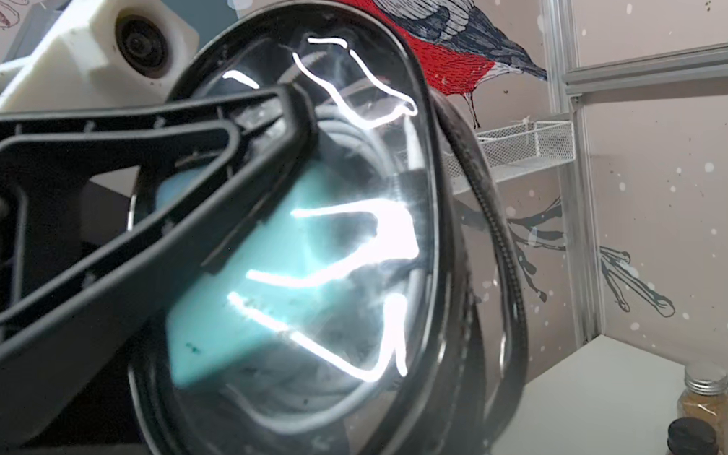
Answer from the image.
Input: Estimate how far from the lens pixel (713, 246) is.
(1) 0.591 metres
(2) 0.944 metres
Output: (1)
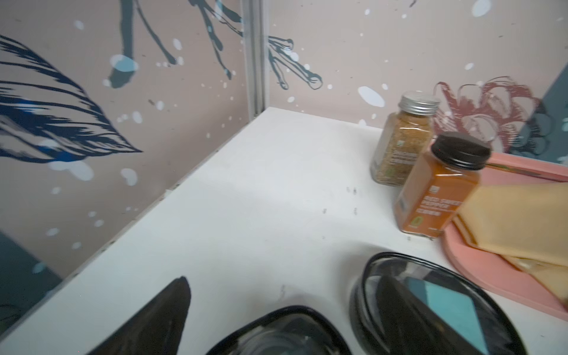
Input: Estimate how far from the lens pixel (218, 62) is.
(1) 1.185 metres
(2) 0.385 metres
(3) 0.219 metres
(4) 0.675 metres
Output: (2)
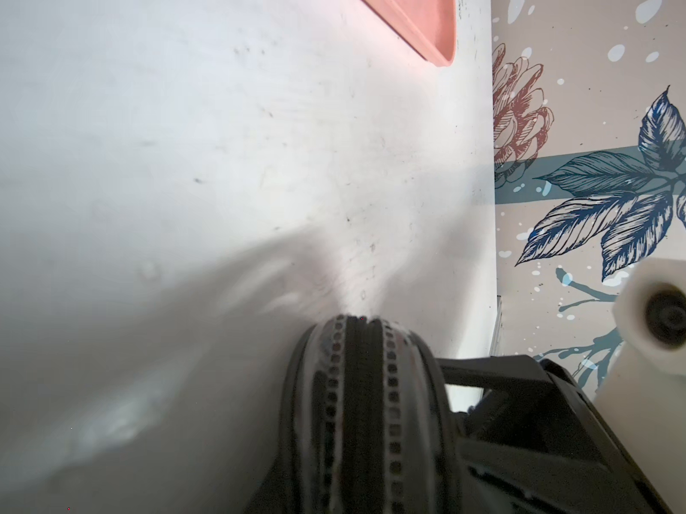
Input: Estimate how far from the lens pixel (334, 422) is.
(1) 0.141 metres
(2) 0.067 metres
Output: (2)
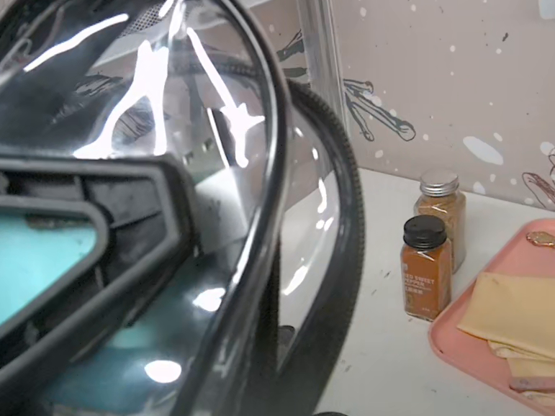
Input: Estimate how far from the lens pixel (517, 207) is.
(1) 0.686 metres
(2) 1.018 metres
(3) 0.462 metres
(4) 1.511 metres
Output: (1)
